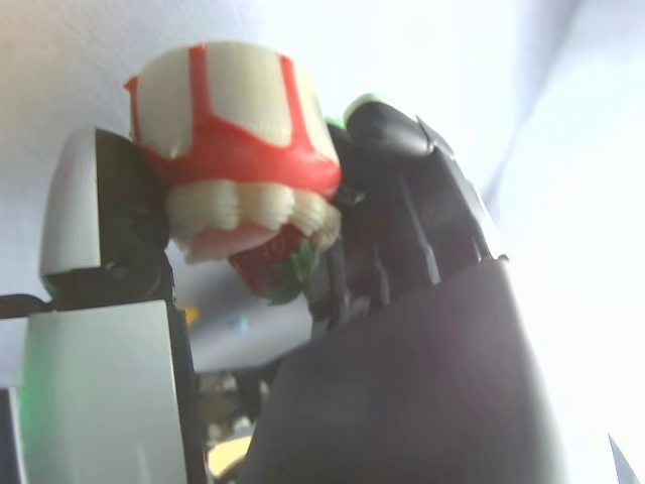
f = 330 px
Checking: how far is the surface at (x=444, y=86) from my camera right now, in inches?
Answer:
Approximately 9.2 inches.
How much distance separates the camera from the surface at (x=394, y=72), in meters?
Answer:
Looks like 0.201 meters.
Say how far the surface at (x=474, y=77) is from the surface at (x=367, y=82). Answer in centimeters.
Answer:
9.6 centimeters
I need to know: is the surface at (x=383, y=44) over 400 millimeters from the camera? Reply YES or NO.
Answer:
NO.
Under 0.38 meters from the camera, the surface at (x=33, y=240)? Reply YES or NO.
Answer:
YES.
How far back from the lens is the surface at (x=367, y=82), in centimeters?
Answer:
About 19.8 centimeters from the camera.
